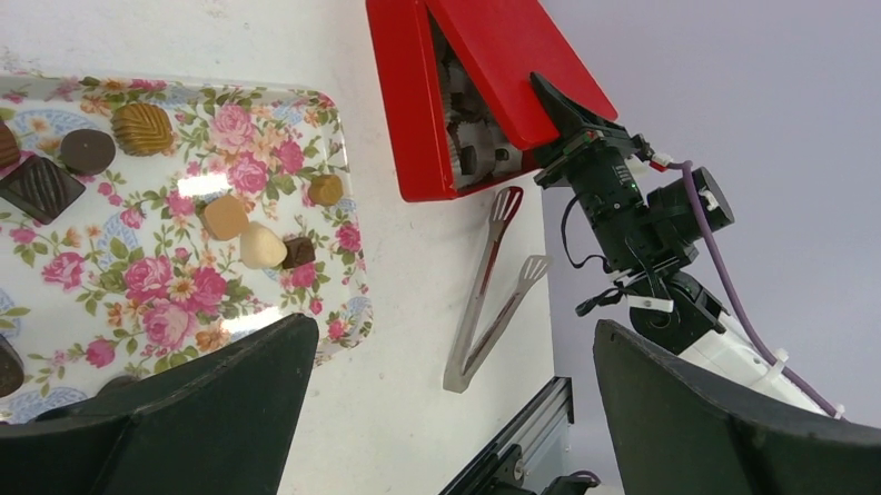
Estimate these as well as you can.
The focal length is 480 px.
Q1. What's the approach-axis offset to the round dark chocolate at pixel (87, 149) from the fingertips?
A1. 12.6 centimetres

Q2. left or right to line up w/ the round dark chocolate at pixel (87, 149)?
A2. left

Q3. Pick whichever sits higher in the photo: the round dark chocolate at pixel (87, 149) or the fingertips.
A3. the round dark chocolate at pixel (87, 149)

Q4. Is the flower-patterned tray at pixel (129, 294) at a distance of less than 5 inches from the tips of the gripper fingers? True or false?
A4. false

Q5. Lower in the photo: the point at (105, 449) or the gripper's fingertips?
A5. the point at (105, 449)

